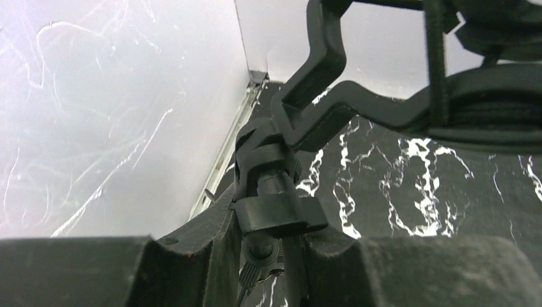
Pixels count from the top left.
Does the spot at pixel [179, 13] appear closer to the camera than the spot at pixel [198, 75] in this picture? yes
What's the extra depth of the spot at pixel [190, 131] beyond the spot at pixel [87, 168]? I need it in centimetres. approx. 13.5 cm
Tell me how far into the scene the spot at pixel [485, 229] sits, measured from the camera. I need it in centimetres. approx. 29.8 cm
Depth to the spot at pixel [303, 23], please. I need it in centimetres. approx. 40.1 cm
distance from camera to the spot at pixel [432, 146]? I need it in centimetres. approx. 36.8 cm
